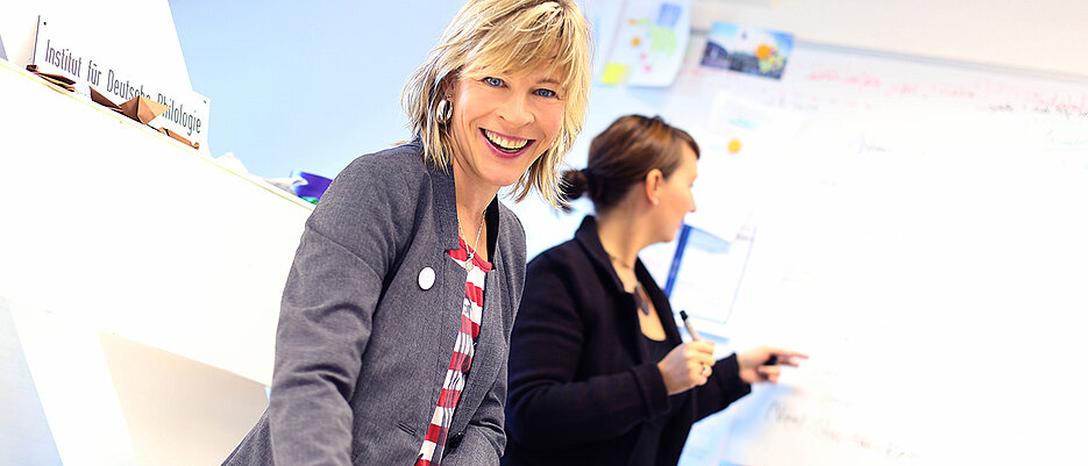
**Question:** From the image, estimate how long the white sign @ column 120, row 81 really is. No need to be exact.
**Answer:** 39 cm

